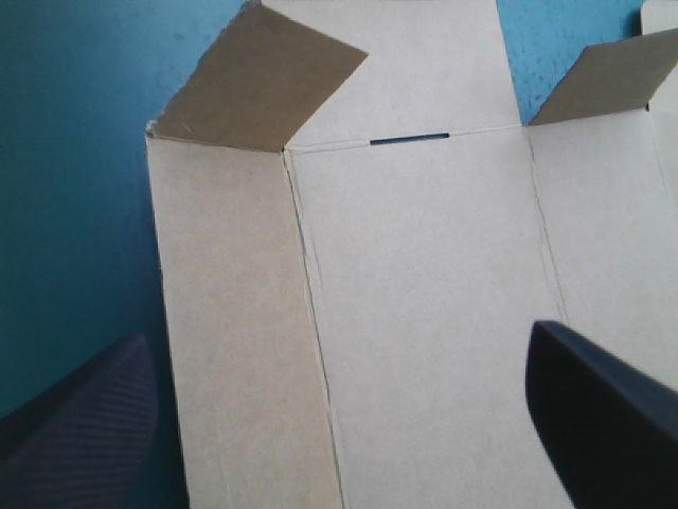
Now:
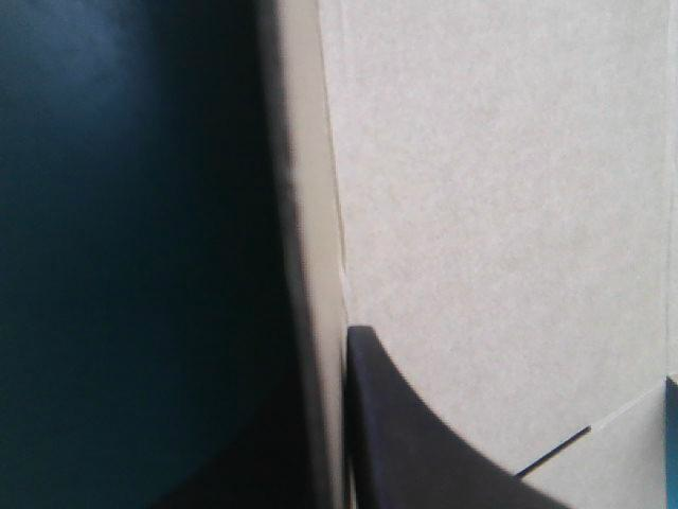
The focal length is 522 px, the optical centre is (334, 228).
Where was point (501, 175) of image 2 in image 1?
[446, 339]
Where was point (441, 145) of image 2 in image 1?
[405, 318]
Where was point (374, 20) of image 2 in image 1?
[367, 251]
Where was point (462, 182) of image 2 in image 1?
[420, 341]
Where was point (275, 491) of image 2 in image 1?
on the gripper
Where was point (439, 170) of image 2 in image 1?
[405, 332]
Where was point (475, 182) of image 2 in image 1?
[428, 342]
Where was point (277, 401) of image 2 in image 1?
on the gripper
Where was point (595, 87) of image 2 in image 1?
[505, 292]
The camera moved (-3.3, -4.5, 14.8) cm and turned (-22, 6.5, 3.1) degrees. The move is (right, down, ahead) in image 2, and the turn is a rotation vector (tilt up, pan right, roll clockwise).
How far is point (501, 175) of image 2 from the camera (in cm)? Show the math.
In image 1: (446, 339)
Lens distortion: small
Corrected for the turn = (446, 339) rotated by (22, -6.5, -3.1) degrees = (384, 131)
Disparity in x = 384 - 501 = -117 px
Pixels from centre = 384 - 334 = 50 px
Depth = (focal length · move right - pixels from centre · move ahead) / disparity = (522 · (-3.3) - 50 · 14.8) / (-117) = (-1722.6 - 740) / (-117) = -2462.6 / (-117) = 21.0 cm
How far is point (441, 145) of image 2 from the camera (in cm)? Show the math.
In image 1: (405, 318)
Lens distortion: small
Corrected for the turn = (405, 318) rotated by (22, -6.5, -3.1) degrees = (344, 113)
Disparity in x = 344 - 441 = -97 px
Pixels from centre = 344 - 334 = 10 px
Depth = (focal length · move right - pixels from centre · move ahead) / disparity = (522 · (-3.3) - 10 · 14.8) / (-97) = (-1722.6 - 148) / (-97) = -1870.6 / (-97) = 19.3 cm
